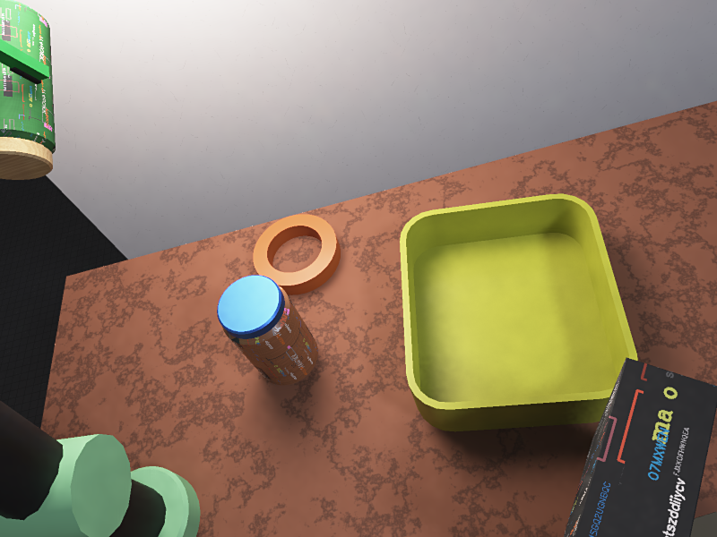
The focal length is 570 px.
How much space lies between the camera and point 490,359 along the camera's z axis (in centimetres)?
63.4

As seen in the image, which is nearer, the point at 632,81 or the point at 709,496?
the point at 709,496

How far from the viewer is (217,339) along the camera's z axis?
2.393ft

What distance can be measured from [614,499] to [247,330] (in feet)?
1.15

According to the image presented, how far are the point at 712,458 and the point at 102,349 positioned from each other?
71.4cm

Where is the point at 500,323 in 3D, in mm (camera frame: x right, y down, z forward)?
(163, 63, 655)

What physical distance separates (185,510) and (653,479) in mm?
441

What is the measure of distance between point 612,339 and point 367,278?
294mm

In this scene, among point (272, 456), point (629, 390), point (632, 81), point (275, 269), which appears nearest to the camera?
point (629, 390)

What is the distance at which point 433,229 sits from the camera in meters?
0.70

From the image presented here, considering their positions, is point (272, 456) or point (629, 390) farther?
point (272, 456)

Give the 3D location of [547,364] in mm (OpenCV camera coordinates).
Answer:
(204, 104, 617)

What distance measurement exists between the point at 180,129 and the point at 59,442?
52.1 cm

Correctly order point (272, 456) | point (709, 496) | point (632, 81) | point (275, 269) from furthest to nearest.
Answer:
1. point (632, 81)
2. point (275, 269)
3. point (272, 456)
4. point (709, 496)

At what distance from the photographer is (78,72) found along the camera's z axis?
2.476ft

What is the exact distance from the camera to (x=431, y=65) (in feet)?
2.74

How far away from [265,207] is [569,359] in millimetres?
603

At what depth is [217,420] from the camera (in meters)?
0.67

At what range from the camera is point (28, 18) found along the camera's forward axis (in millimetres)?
500

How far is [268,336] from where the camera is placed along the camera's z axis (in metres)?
0.58

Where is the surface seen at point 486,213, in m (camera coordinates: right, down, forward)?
(0.152, -0.065, 0.676)

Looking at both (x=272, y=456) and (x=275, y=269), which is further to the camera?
(x=275, y=269)

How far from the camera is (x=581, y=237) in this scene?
0.68 meters
